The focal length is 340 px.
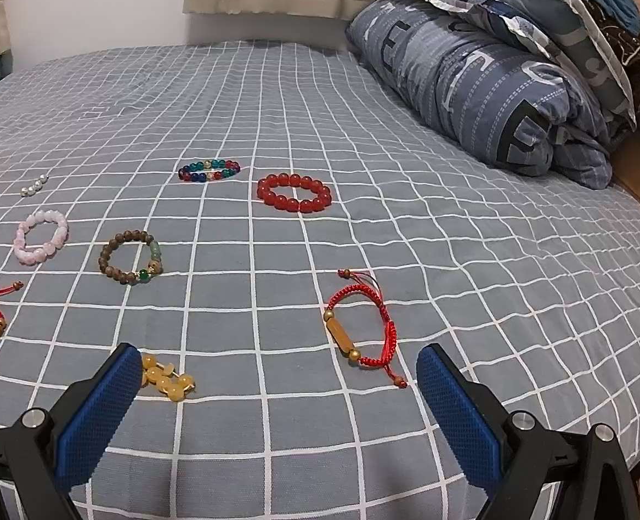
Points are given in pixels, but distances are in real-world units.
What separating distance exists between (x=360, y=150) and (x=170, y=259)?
0.347 m

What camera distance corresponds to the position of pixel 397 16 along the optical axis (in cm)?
74.4

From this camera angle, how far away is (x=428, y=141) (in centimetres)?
60.7

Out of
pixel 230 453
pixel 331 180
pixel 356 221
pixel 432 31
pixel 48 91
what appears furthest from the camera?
pixel 48 91

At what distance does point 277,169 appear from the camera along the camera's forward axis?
406 mm

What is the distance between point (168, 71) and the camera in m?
0.822

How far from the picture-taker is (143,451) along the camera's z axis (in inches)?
5.63

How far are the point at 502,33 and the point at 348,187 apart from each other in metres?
0.465

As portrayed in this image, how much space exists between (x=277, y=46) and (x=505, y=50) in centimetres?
80.6

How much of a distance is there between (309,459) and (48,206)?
14.51 inches

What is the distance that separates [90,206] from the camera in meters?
0.298

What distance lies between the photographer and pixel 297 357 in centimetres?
21.3

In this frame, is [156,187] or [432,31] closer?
[156,187]

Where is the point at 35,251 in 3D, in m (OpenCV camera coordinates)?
(-0.257, -0.007, 0.227)

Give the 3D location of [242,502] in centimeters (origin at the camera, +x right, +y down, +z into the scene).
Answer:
(-3.5, 12.3, 13.5)

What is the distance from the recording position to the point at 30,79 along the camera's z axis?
731 mm

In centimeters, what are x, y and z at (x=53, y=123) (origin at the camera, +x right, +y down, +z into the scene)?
(-56.5, -29.7, 51.5)

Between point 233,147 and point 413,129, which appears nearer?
point 233,147

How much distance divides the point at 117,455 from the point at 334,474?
118 millimetres

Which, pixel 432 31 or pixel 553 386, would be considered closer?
pixel 553 386

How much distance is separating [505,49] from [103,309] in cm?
72.1

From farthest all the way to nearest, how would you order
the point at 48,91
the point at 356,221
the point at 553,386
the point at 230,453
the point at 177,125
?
the point at 48,91
the point at 177,125
the point at 356,221
the point at 553,386
the point at 230,453

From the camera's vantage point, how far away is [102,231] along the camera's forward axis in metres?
0.272
